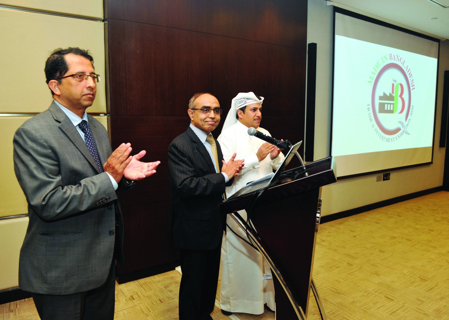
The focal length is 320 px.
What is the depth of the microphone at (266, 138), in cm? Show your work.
Edge pixels: (247, 131), (290, 147)
Physical span parallel to the image plane: about 22.7 cm
Span in the image = sqrt((290 - 247)^2 + (147 - 131)^2) = 46 px
Depth = focal length * physical span / span in the image = 320 * 22.7 / 46 = 157.9 cm
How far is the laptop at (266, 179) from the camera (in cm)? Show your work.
Edge pixels: (233, 198), (302, 141)
Physical span parallel to the image plane: about 38.2 cm
Span in the image = sqrt((302 - 233)^2 + (198 - 141)^2) = 89 px
Depth = focal length * physical span / span in the image = 320 * 38.2 / 89 = 137.3 cm
